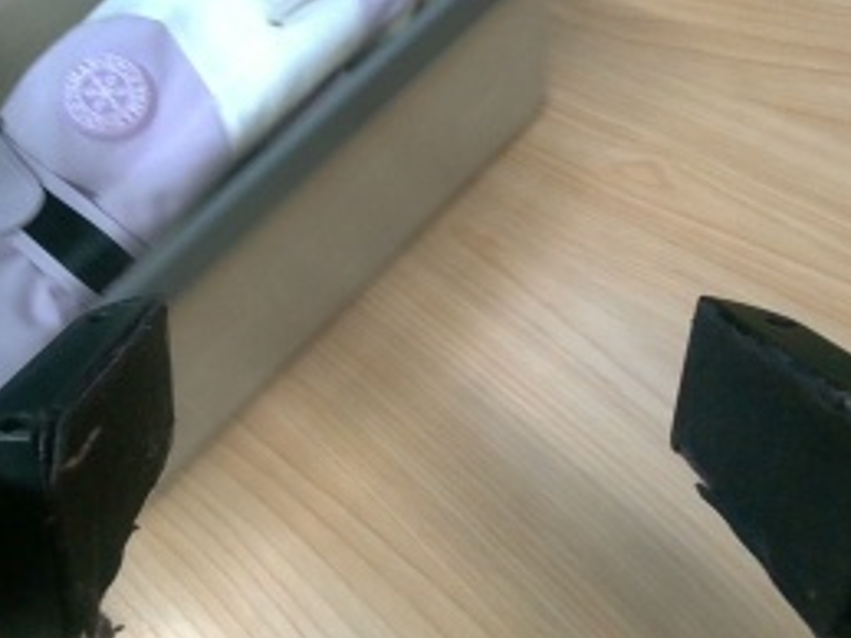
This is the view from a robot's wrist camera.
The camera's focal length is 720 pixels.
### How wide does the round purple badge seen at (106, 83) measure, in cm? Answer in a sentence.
A grasp on the round purple badge seen at (106, 83) requires a jaw opening of about 2.9 centimetres.

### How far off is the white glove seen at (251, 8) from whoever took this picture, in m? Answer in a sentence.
The white glove seen at (251, 8) appears at a camera distance of 0.250 metres.

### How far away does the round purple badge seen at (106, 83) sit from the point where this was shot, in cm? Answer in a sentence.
From the viewpoint of this photo, the round purple badge seen at (106, 83) is 24.3 centimetres away.

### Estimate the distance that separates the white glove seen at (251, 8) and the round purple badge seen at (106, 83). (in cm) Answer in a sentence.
The 3D distance between the white glove seen at (251, 8) and the round purple badge seen at (106, 83) comes to 5.7 centimetres.

